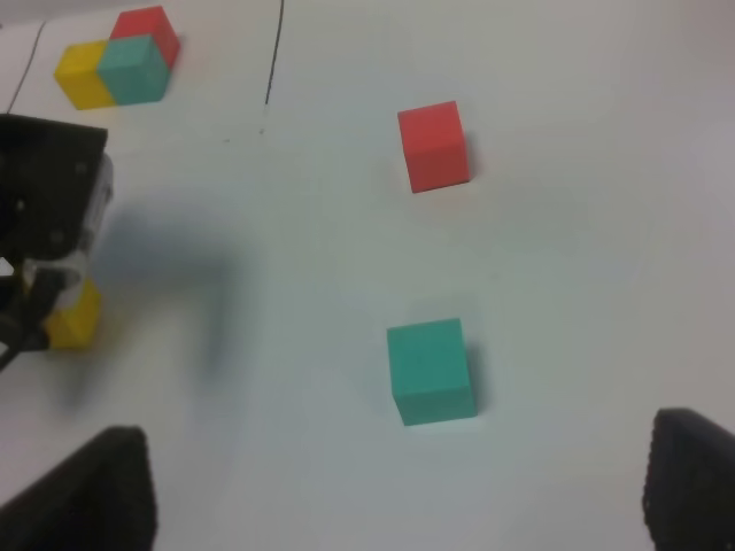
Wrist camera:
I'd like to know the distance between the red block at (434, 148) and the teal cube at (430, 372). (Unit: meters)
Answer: 0.163 meters
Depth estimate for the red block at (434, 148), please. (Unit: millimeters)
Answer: 445 millimeters
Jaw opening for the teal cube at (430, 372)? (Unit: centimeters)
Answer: 3.9 centimeters
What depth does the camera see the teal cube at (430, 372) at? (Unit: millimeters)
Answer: 349 millimeters
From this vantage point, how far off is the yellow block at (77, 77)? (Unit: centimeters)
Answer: 57.5 centimeters
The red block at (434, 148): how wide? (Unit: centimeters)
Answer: 3.9 centimeters
